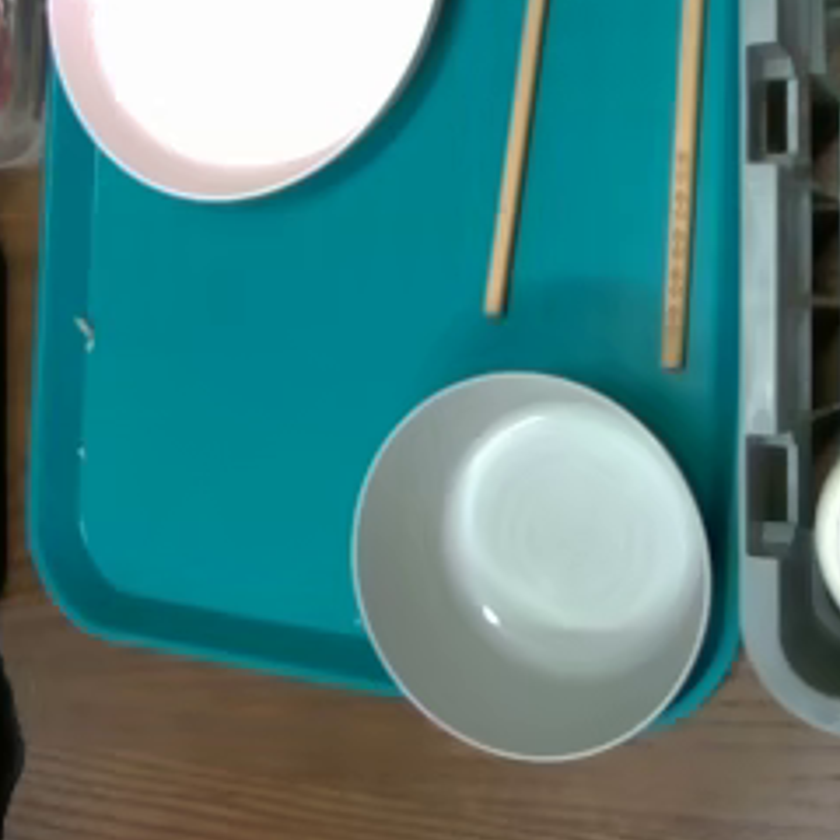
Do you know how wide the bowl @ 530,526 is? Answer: The physical width of the bowl @ 530,526 comes out to 0.115 meters.
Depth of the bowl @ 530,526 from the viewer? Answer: The bowl @ 530,526 appears at a camera distance of 0.393 meters.
